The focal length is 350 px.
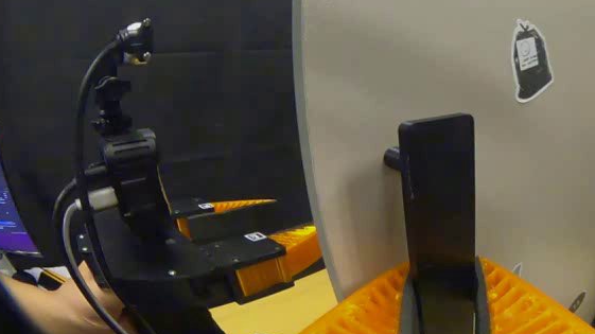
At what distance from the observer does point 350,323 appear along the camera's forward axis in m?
0.102

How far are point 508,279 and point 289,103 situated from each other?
81.9cm

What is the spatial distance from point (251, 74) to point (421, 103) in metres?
0.786

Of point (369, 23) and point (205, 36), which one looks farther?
point (205, 36)

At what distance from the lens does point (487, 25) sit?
0.120 meters

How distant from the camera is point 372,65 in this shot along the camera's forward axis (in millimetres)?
111

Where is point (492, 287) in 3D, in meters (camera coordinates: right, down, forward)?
(0.066, 0.055, 0.104)

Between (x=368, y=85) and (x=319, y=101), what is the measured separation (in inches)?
0.76

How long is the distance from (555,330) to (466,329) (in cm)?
5.8

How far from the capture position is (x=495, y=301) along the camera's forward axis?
3.75 inches

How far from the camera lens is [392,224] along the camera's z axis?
0.422ft

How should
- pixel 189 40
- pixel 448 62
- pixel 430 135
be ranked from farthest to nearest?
pixel 189 40 > pixel 448 62 > pixel 430 135

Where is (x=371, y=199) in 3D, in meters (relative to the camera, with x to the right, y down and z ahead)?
(0.027, 0.014, 0.124)

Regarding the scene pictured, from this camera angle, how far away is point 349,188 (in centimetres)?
12.1

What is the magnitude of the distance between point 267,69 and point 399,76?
788 millimetres

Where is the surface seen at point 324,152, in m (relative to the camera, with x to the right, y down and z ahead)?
(0.009, -0.006, 0.115)

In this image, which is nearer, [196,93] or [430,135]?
[430,135]

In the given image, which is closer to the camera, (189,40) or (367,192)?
(367,192)

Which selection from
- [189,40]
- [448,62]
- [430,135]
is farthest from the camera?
[189,40]

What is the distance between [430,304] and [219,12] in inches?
35.26

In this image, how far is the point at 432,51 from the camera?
0.382ft

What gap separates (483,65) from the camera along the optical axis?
0.410ft

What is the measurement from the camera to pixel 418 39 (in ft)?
0.372
